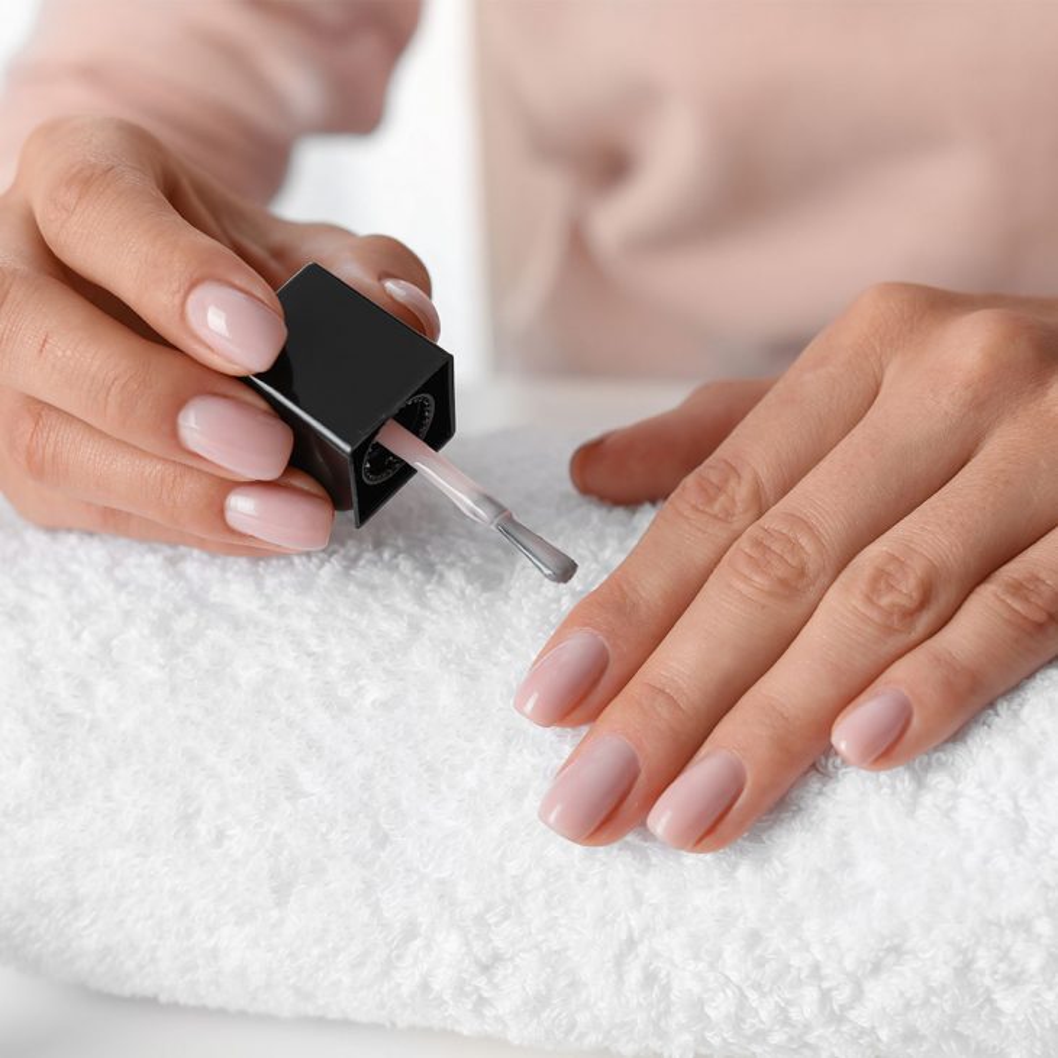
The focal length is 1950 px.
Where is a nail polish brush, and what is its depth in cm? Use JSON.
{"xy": [374, 409], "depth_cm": 25.8}
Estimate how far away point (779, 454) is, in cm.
29.6
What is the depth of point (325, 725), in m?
0.267
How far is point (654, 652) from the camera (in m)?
0.275
